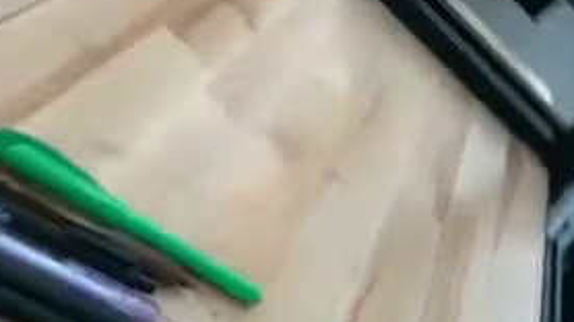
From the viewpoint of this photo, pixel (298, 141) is 41.6 centimetres away.
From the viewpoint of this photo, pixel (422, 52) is 63.8 centimetres away.
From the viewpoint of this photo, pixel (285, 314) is 31.9 centimetres away.
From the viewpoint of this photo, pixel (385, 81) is 54.8 centimetres away.
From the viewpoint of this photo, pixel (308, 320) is 32.6 centimetres away.
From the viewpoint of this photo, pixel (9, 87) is 28.9 centimetres away.
